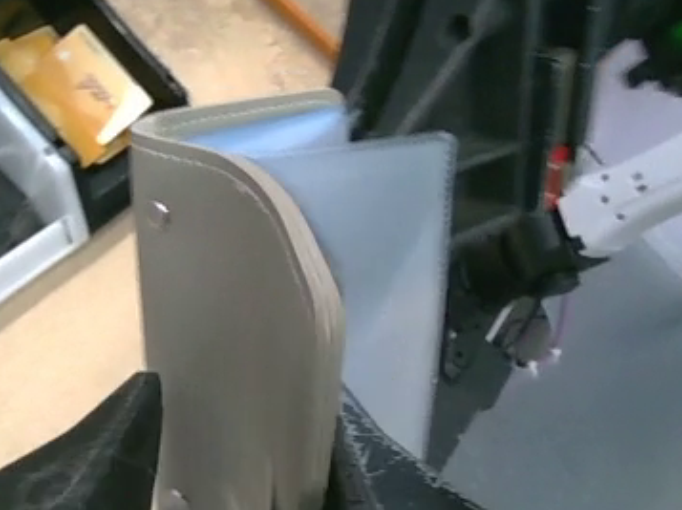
> Could you work out the distance between point (x=180, y=308) and point (x=258, y=90)?
A: 589 mm
B: 332 mm
A
> Which is the more faraway one, point (x=180, y=308) or point (x=673, y=478)?
A: point (x=673, y=478)
B: point (x=180, y=308)
A
> quick q: point (x=329, y=369) under 50 mm from the cam?
A: Yes
B: No
B
> Which is at less depth: point (x=258, y=90) or point (x=230, y=503)?
A: point (x=230, y=503)
B: point (x=258, y=90)
A
